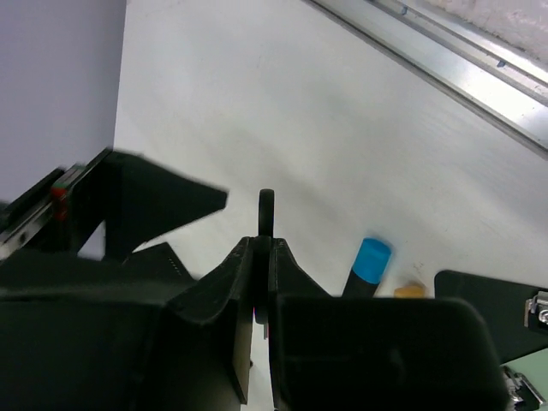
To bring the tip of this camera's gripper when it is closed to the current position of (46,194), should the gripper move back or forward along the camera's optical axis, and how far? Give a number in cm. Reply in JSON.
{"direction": "forward", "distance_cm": 2.1}

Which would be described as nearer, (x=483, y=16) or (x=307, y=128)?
(x=483, y=16)

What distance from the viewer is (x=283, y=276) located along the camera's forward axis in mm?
99

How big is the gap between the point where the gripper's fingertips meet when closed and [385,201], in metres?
0.157

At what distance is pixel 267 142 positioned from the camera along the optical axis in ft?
1.151

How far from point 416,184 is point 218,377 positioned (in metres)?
0.228

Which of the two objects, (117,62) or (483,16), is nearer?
(483,16)

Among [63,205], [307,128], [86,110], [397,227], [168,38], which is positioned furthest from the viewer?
[86,110]

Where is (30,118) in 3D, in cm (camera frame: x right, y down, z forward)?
(-42.4, -15.7, 56.9)

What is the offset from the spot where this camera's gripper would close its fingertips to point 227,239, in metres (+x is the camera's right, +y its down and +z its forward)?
(-0.059, 0.023, 0.295)

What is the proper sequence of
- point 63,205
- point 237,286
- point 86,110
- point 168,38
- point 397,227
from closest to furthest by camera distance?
point 237,286
point 63,205
point 397,227
point 168,38
point 86,110

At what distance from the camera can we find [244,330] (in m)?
0.102

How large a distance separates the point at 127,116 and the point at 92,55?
0.112 m

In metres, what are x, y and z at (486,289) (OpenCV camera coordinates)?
(0.148, 0.056, 0.232)

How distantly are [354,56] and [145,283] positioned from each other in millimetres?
231

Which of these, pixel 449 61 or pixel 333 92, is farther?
pixel 333 92

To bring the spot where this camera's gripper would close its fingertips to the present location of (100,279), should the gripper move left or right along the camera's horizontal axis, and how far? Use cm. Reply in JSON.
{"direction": "left", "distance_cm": 6.0}

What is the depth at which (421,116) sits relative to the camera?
0.782 feet

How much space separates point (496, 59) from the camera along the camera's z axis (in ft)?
0.656

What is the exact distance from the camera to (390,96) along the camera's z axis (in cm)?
25.0

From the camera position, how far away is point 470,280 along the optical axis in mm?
239

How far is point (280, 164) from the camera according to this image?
0.345 meters

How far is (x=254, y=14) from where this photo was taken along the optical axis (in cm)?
32.5

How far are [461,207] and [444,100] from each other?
75mm

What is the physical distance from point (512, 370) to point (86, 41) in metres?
0.683

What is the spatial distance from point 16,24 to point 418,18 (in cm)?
54.7

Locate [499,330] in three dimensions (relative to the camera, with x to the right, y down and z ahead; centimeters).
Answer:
(15.7, 8.4, 23.2)
